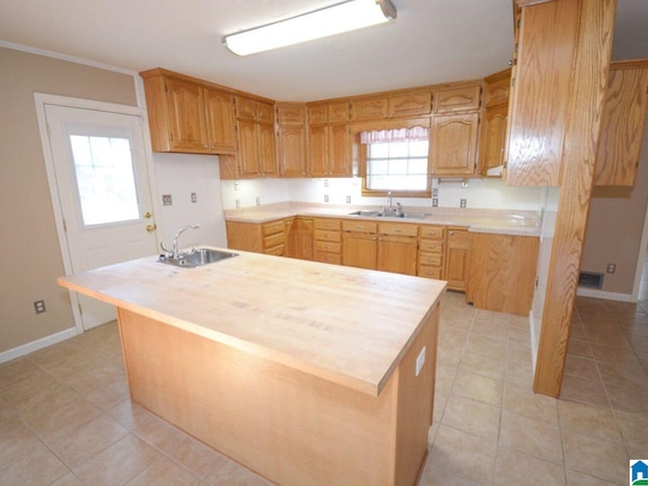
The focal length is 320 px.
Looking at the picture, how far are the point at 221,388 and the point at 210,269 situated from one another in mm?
719

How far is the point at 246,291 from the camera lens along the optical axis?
1.64 metres

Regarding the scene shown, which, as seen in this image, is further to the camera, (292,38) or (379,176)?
(379,176)

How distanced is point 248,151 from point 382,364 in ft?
12.6

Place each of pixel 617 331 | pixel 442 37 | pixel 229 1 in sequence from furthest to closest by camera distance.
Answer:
1. pixel 617 331
2. pixel 442 37
3. pixel 229 1

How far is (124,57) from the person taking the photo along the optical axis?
287 centimetres

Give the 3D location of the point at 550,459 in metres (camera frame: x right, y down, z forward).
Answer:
(1.17, 1.12, 1.63)

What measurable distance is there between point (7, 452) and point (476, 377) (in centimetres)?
289

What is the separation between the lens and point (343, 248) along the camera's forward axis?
447 centimetres

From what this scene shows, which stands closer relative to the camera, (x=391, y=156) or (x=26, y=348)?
(x=26, y=348)

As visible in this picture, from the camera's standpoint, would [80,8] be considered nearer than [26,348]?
Yes

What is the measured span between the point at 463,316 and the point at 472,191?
1.66 metres

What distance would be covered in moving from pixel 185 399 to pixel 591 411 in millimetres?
2437

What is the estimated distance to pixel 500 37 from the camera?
95.7 inches

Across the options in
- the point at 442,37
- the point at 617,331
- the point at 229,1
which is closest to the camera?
the point at 229,1

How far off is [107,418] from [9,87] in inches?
102

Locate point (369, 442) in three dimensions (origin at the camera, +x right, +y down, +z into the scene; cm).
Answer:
(17, 75, 121)

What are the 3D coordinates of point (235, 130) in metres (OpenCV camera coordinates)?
(-1.08, -1.39, 4.02)

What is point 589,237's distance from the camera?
3.60 m

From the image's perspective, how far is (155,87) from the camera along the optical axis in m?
3.25

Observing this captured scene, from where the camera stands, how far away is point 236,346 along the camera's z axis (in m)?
1.17

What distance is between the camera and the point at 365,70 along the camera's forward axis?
10.5 feet

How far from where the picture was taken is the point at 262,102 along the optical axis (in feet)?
14.3
